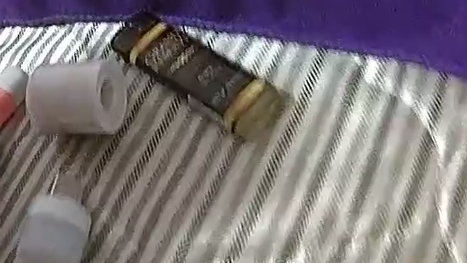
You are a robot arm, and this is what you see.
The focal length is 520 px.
[request] what depth is the white tape roll at [76, 99] at
In cm, please.
[reply] 18.2
[request] Tell me if the white tape roll at [76, 99] is wider than 1.2 centimeters.
[reply] yes
[request] What is the depth value of the small white cap at [54, 233]? In cm, please.
[reply] 16.1
[request] What's the 3D distance the white tape roll at [76, 99] to the small white cap at [54, 233]? In cm, please.
[reply] 5.1
